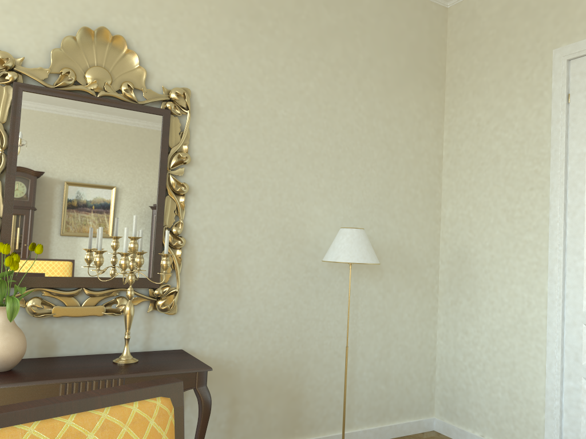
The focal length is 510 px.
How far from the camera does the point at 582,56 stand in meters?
3.26

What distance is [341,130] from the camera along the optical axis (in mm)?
3691

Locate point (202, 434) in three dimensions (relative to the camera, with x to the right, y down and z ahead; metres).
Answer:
(-0.45, 1.08, 2.55)

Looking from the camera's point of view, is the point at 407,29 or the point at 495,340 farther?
the point at 407,29

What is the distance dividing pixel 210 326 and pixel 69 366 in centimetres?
90

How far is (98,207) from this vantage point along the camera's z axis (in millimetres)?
2781

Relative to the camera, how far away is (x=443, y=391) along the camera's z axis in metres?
4.03

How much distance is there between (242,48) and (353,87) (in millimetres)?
911

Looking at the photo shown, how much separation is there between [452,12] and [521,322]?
256 cm

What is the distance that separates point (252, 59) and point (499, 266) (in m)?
2.27

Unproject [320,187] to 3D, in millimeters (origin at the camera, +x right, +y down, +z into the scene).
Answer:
(192, -228, 3586)

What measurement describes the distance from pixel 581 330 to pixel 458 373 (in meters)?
1.06

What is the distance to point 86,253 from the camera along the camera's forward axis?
274 centimetres

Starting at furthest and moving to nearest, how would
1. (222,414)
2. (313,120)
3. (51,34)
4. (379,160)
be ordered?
1. (379,160)
2. (313,120)
3. (222,414)
4. (51,34)

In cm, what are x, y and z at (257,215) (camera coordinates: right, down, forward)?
(-23, -2, 333)

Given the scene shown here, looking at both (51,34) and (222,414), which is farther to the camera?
(222,414)

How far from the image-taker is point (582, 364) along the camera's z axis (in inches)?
123

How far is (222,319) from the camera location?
126 inches

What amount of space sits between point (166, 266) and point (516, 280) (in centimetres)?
240

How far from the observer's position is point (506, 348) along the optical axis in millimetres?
3571

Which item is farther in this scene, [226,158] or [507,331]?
[507,331]

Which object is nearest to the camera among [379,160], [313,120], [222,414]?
[222,414]

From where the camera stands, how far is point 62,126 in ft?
8.85
